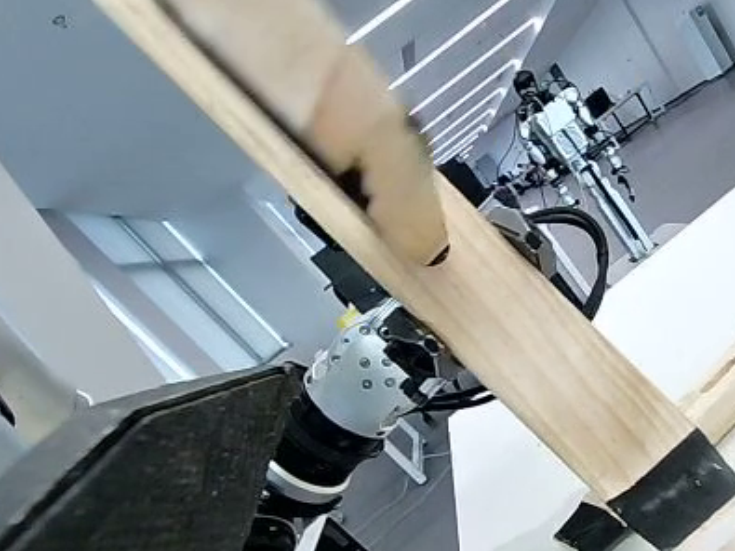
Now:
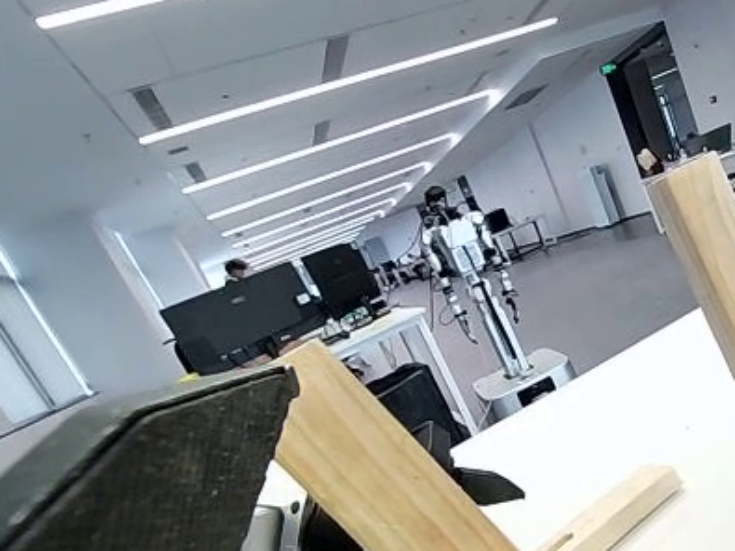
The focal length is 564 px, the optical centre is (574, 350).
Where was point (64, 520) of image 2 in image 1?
on the gripper
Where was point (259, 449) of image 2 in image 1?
on the gripper
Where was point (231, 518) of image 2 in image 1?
on the gripper
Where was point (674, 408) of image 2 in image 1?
out of view
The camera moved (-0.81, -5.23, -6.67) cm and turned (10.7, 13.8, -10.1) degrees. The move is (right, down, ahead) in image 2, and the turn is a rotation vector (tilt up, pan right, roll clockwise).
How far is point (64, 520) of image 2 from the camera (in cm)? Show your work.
Same point in image 1: it moves with the camera, so can't triangulate
Estimated depth ≈ 5.4 cm
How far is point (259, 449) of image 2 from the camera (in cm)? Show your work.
Same point in image 1: it moves with the camera, so can't triangulate
Estimated depth ≈ 8.8 cm
